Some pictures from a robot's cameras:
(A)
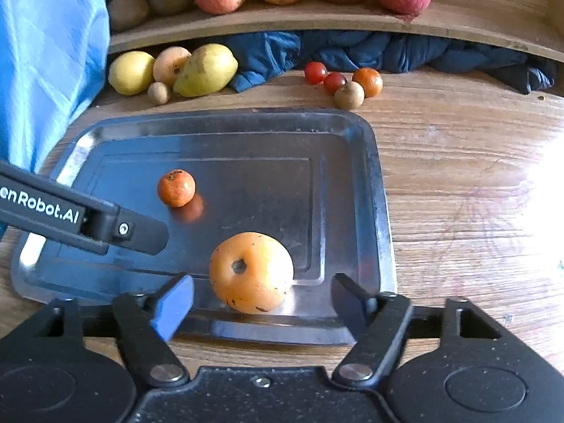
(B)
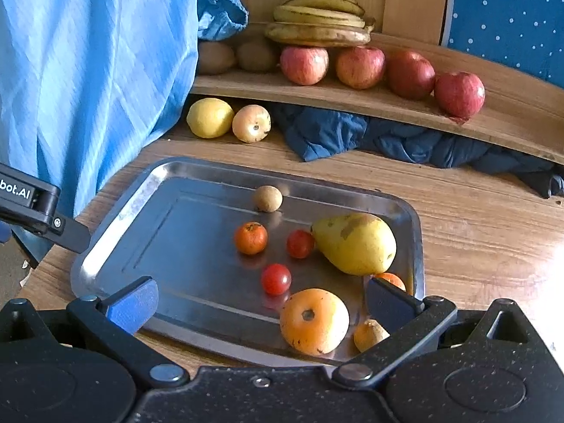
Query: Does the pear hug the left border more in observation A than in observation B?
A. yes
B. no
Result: A
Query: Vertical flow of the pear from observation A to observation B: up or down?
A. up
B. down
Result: B
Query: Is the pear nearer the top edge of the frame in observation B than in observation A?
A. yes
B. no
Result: B
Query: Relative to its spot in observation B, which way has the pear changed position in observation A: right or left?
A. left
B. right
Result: A
